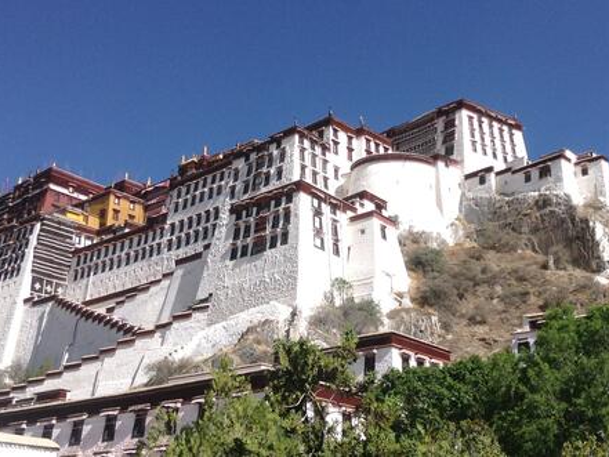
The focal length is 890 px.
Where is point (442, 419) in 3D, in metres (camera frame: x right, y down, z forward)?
(4.31, 5.95, 27.58)

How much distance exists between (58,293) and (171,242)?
10.5 m

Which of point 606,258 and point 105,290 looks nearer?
point 606,258

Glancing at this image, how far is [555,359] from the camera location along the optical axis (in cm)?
2603

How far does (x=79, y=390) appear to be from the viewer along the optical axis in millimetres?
50469

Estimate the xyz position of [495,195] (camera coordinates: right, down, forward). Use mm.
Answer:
(13501, -2352, 62405)

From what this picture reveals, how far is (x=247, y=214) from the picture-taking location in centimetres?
5443

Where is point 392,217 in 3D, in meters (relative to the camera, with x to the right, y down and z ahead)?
(5.90, -0.74, 59.17)

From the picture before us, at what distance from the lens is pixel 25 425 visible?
36.4m

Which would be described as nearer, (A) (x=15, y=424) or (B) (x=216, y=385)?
(B) (x=216, y=385)

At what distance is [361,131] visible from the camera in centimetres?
6942

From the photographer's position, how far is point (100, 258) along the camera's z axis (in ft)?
224

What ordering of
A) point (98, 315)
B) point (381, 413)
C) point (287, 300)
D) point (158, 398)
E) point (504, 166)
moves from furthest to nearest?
1. point (504, 166)
2. point (98, 315)
3. point (287, 300)
4. point (158, 398)
5. point (381, 413)

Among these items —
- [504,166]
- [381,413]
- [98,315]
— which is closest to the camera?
[381,413]

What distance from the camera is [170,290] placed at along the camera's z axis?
193 ft

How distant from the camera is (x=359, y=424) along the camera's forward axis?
1555 centimetres

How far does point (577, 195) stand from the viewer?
58.2 m

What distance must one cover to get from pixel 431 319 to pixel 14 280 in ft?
114

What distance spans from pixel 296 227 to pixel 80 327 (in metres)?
17.2

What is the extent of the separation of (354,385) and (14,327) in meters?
52.3

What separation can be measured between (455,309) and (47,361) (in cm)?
2791

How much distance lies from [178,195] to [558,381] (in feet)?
147
